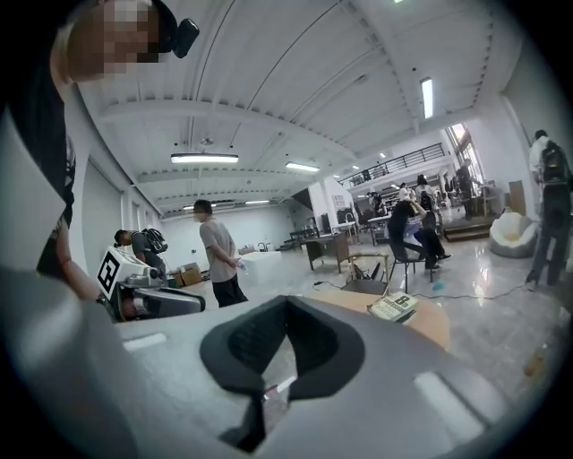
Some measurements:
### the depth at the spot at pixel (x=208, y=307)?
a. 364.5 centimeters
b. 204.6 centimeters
b. 204.6 centimeters

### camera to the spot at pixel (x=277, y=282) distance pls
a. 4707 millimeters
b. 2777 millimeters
b. 2777 millimeters

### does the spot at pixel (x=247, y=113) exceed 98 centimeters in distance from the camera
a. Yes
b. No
a. Yes

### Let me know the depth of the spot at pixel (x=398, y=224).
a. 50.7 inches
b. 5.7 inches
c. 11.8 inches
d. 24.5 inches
a. 50.7 inches

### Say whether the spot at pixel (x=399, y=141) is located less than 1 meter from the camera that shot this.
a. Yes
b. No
b. No

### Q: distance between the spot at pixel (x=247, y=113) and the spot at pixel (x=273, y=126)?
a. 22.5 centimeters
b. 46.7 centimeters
b. 46.7 centimeters

